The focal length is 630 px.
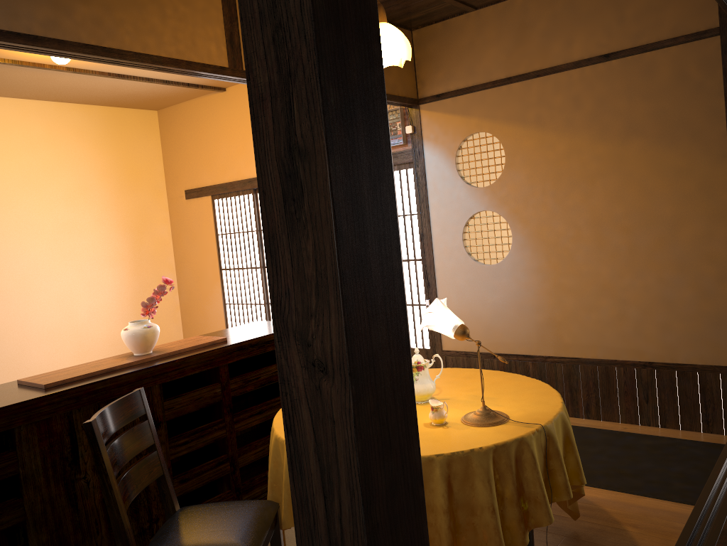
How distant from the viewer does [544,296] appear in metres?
4.58

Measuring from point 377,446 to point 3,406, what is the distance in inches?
91.9

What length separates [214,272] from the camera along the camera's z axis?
22.7 ft

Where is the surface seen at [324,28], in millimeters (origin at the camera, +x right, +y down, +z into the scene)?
(-38, -224, 622)

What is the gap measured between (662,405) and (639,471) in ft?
2.56

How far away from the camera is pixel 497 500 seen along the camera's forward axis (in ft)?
7.53

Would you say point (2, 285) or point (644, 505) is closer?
point (644, 505)

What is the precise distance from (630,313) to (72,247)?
5260mm

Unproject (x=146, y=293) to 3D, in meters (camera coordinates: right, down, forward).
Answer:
(-2.43, 0.44, 7.05)

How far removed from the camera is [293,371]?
0.68 meters

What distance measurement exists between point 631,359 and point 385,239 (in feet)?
13.3

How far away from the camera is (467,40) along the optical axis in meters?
4.76

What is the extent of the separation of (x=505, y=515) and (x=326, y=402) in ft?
6.34

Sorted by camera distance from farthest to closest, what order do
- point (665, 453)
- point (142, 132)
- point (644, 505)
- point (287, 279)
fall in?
point (142, 132)
point (665, 453)
point (644, 505)
point (287, 279)

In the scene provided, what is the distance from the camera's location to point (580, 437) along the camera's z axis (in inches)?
163

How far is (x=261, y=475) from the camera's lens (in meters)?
3.50

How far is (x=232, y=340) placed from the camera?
346cm

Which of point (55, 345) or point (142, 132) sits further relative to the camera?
point (142, 132)

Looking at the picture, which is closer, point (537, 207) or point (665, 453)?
point (665, 453)

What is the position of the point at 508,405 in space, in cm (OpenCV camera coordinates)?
(63, 65, 273)

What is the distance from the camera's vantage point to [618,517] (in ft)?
10.0

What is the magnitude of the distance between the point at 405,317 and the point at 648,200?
3850mm

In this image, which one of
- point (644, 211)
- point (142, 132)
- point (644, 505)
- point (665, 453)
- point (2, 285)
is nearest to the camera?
point (644, 505)
